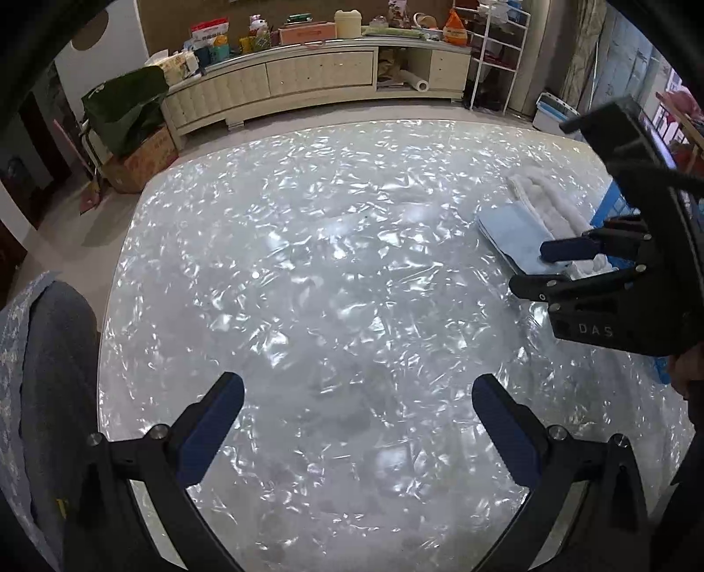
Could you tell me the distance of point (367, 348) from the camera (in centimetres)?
16.5

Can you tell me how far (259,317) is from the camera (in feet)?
0.573

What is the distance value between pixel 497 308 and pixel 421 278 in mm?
61

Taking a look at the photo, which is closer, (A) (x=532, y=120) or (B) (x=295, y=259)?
(B) (x=295, y=259)

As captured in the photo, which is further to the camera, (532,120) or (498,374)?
(532,120)

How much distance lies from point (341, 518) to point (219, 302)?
0.166 meters

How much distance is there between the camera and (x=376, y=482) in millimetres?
126

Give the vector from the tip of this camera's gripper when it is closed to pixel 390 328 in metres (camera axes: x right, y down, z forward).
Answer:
(0.022, -0.013, 0.040)

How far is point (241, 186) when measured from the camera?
0.242 metres

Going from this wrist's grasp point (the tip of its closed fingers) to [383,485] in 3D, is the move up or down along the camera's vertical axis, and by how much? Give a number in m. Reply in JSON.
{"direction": "down", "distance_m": 0.073}

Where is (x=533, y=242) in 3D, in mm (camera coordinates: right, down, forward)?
(155, -46, 197)

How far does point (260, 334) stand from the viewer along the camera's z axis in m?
0.169

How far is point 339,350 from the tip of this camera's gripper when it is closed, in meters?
0.035

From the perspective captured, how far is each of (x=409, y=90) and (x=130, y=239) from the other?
61.17 inches

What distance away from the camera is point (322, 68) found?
96.3cm

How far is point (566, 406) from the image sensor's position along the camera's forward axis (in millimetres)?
138

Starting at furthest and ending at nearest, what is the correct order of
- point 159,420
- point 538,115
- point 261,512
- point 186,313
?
point 538,115 → point 186,313 → point 159,420 → point 261,512

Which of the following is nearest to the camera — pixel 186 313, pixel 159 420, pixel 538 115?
pixel 159 420

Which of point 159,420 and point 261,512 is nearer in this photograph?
point 261,512

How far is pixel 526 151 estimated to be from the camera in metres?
0.294

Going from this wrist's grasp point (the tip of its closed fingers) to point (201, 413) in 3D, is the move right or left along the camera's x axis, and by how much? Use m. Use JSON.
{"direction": "left", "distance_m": 0.050}

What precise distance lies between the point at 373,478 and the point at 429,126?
0.386 meters

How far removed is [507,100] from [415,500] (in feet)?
6.580

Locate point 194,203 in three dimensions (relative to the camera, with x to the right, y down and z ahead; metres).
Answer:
(-0.168, -0.094, 0.233)

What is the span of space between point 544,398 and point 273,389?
0.182m

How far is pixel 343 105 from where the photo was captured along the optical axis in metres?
1.198

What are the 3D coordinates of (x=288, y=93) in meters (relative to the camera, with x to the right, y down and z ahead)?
(-0.336, -1.004, 1.038)
